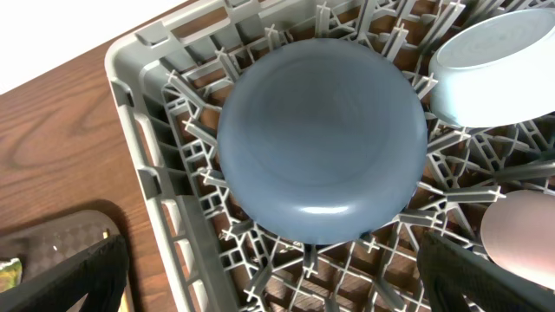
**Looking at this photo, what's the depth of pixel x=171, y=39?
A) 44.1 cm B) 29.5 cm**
B) 29.5 cm

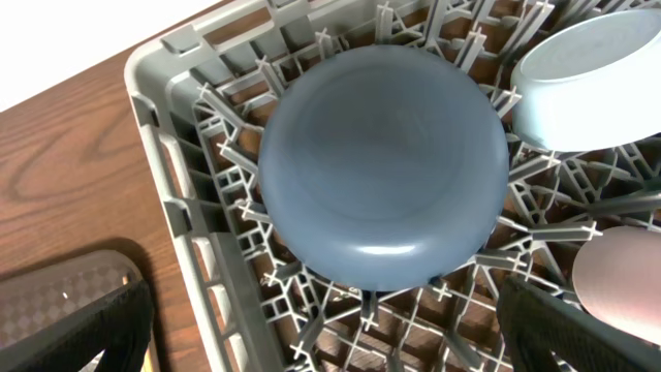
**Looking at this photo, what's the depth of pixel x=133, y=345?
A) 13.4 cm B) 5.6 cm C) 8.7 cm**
C) 8.7 cm

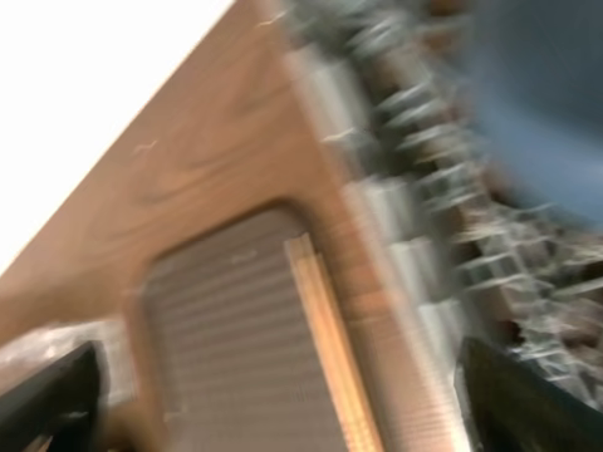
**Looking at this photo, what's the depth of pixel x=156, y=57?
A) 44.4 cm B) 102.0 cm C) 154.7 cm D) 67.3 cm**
A) 44.4 cm

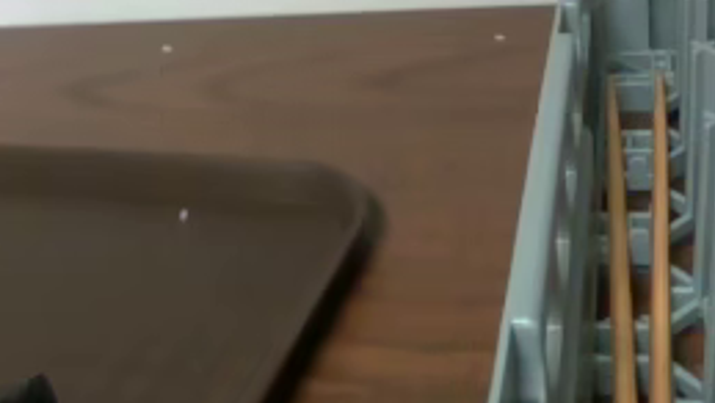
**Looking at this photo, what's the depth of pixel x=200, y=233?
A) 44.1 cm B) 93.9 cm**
A) 44.1 cm

